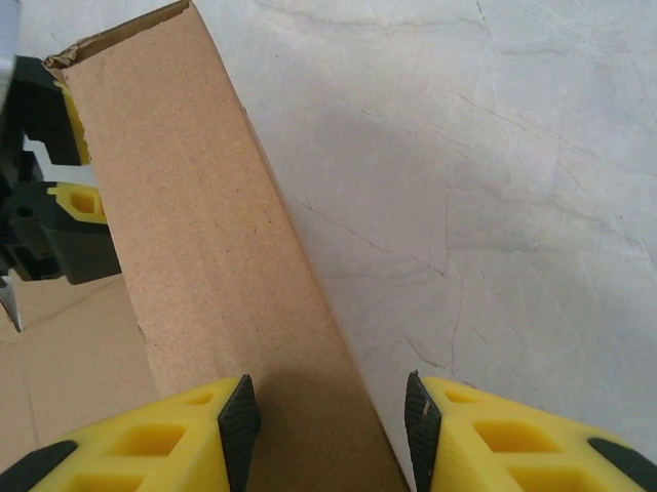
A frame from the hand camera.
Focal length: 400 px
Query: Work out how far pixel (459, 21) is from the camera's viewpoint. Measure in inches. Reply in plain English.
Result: The distance from the camera to pixel (459, 21) is 11.4 inches.
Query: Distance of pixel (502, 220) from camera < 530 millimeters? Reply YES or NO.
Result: YES
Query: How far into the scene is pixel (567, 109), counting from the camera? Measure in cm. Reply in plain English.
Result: From where the picture was taken, pixel (567, 109) is about 26.0 centimeters away.
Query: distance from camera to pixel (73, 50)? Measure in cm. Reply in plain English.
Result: Pixel (73, 50) has a depth from the camera of 13.1 centimeters.
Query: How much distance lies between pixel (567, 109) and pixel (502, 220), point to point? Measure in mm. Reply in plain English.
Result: Measured in 3D, the distance from pixel (567, 109) to pixel (502, 220) is 88 millimeters.
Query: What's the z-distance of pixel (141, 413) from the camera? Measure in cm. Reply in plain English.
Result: Along the camera's viewing axis, pixel (141, 413) is 7.3 centimeters out.
